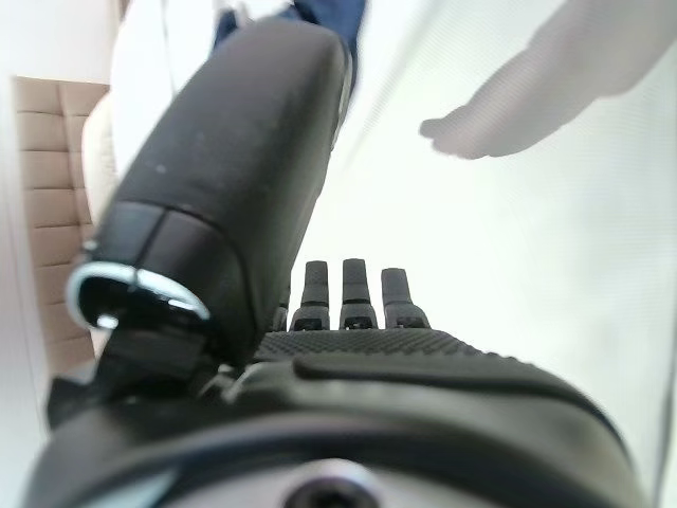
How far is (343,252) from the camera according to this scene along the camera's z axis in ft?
1.37

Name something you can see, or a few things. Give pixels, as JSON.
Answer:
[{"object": "padded headboard", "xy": [48, 159]}]

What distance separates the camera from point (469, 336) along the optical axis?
33.1cm

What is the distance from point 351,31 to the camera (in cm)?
35.9
